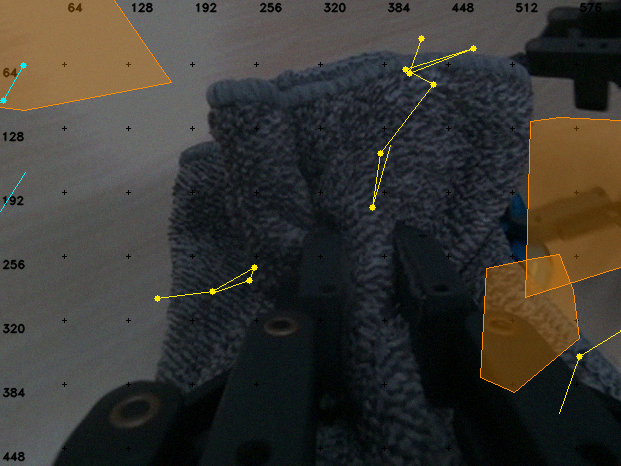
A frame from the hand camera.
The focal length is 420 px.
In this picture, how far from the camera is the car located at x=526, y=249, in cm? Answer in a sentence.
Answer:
I'd estimate 20.0 centimeters.
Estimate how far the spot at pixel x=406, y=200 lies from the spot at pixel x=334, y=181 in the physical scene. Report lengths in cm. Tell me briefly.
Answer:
About 1.7 centimeters.
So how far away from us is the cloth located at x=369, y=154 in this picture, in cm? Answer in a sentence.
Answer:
Its depth is about 9.0 centimeters.
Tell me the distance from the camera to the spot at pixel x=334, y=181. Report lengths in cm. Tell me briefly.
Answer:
9.0 centimeters.
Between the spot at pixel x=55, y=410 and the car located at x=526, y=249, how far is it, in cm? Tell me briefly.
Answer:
About 20.8 centimeters.
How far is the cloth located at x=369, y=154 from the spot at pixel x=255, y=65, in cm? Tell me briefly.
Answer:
Around 21.6 centimeters.
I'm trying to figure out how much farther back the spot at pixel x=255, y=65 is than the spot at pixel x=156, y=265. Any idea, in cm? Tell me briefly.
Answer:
9.1 centimeters, approximately.
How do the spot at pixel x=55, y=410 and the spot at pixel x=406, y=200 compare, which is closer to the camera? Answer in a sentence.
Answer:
The closer one is the spot at pixel x=406, y=200.
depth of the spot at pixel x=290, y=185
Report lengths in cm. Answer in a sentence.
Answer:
That's 8.9 centimeters.
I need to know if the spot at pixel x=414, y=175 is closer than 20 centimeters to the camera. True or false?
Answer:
True.
